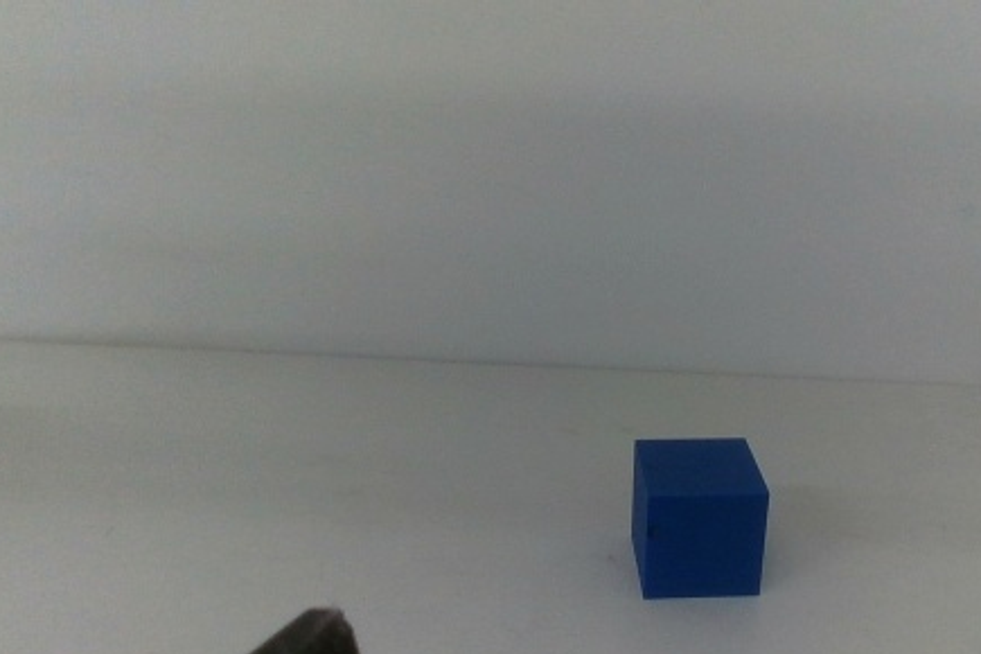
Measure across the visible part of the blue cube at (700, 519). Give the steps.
True size ≈ 6.8 cm
Edge pixels: (700, 438), (700, 596)
Apparent size = 596 - 438 = 158 px
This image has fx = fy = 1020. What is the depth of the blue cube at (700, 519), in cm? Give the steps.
Distance = focal length × true size / apparent size = 1020 × 6.8 / 158 = 43.9 cm
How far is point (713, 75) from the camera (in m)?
0.589
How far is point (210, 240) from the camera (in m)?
0.651
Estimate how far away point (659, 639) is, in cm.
40.6
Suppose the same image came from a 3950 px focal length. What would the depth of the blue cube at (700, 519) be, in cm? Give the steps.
Distance = focal length × true size / apparent size = 3950 × 6.8 / 158 = 170.0 cm
